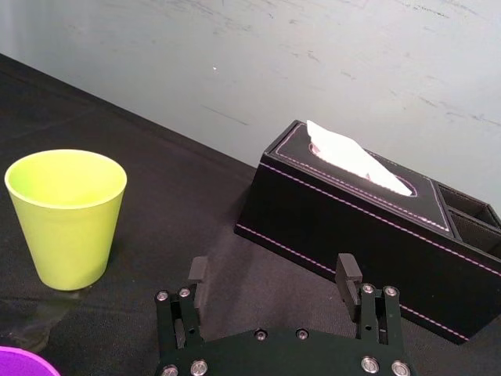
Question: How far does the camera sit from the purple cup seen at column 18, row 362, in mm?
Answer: It's 109 mm away.

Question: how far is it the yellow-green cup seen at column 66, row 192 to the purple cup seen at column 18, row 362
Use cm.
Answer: Somewhere around 13.0 cm.

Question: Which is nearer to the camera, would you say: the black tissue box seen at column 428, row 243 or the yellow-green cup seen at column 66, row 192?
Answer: Pretty sure it's the yellow-green cup.

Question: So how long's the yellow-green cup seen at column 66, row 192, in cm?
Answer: Around 9.3 cm long.

